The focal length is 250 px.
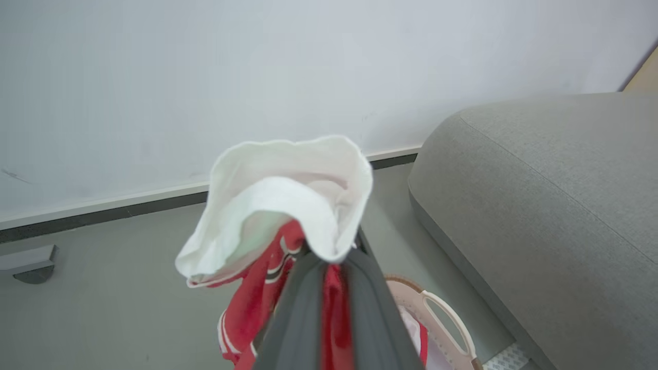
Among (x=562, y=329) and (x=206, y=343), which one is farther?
(x=206, y=343)

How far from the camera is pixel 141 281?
1.750 feet

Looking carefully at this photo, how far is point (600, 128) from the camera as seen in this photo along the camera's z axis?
452mm

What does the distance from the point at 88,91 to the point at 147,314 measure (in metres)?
0.446

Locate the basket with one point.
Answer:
(452, 329)

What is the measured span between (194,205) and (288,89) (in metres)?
0.411

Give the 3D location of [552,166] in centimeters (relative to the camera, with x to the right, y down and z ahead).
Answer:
(36.1, -4.9, 39.7)

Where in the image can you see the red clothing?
(247, 309)

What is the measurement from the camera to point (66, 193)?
1.811ft

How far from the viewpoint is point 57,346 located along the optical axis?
0.427 meters

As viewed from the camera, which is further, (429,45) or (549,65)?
(549,65)

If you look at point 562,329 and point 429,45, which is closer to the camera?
point 562,329

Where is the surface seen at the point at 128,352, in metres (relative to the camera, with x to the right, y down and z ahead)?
(-0.371, 0.286, 0.437)

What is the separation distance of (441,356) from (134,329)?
0.566 m

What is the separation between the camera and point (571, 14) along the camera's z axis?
0.746 metres

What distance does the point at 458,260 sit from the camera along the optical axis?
1.871 feet

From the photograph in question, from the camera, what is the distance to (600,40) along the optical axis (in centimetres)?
87.8

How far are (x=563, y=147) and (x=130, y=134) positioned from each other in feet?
2.748

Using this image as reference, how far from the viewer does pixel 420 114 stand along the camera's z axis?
0.807 meters
